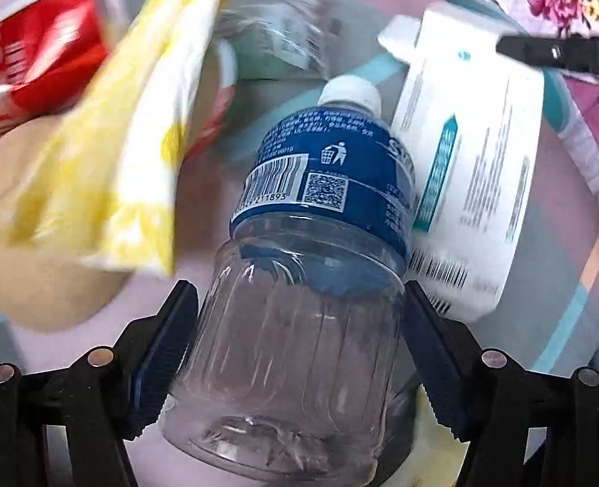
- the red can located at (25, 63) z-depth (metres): 0.11
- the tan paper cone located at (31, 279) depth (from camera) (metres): 0.11
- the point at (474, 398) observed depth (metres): 0.07
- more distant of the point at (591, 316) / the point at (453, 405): point at (591, 316)
